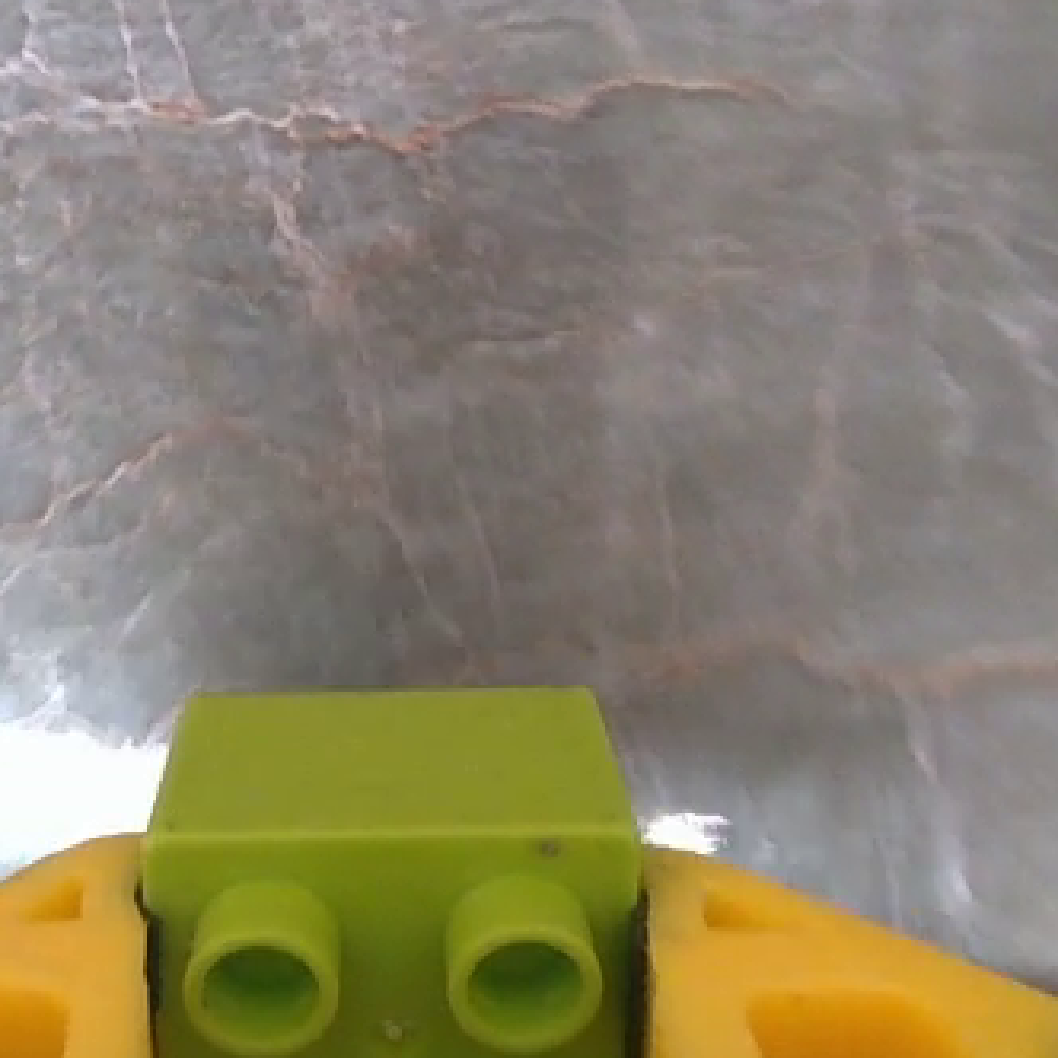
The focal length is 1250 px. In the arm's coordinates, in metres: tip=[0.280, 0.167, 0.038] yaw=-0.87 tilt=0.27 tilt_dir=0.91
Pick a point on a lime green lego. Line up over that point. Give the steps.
Lime green lego: pixel (390, 884)
Spot straight below the gripper: (419, 913)
Gap right in the picture ≈ 0.000 m
Gap up in the picture ≈ 0.011 m
Picture right, in the arm's axes = (cos(yaw), sin(yaw)) = (cos(-0.87), sin(-0.87)) = (0.645, -0.764)
Picture up, in the arm's axes = (-sin(yaw), cos(yaw)) = (0.764, 0.645)
Move = gap right × picture right + gap up × picture up = 0.000 × (0.645, -0.764) + 0.011 × (0.764, 0.645) = (0.008, 0.007) m
New position = tip + move = (0.280, 0.167) + (0.008, 0.007) = (0.288, 0.174) m
Distance to move = √(0.008² + 0.007²) = 0.011 m
Lined up before the move (within 0.02 m)? 0.011 < 0.02, so yes
